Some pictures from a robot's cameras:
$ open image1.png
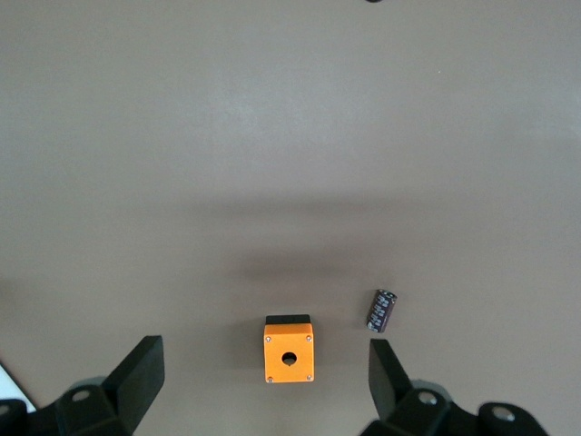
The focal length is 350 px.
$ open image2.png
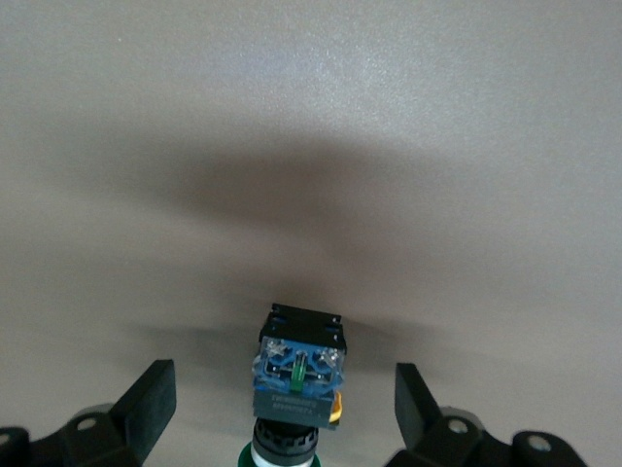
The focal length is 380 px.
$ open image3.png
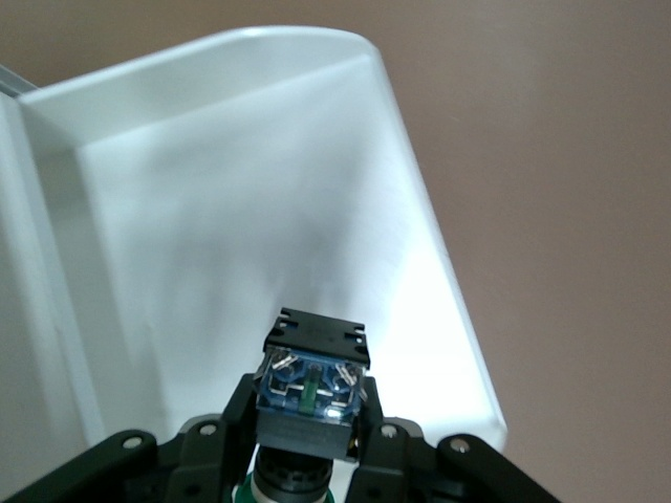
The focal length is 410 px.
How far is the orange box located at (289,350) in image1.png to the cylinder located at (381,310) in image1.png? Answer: 154mm
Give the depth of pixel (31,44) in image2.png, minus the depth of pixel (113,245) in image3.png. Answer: -134mm
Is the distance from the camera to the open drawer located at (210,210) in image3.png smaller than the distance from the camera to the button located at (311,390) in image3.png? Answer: no
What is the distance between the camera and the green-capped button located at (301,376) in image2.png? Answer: 150mm
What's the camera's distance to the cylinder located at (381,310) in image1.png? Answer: 542mm
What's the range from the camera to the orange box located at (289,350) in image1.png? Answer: 511mm
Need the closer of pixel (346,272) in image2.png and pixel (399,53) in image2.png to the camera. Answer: pixel (399,53) in image2.png
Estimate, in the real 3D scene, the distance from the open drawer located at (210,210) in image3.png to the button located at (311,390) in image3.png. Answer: 186mm
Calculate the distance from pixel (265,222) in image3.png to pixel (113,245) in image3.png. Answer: 107mm
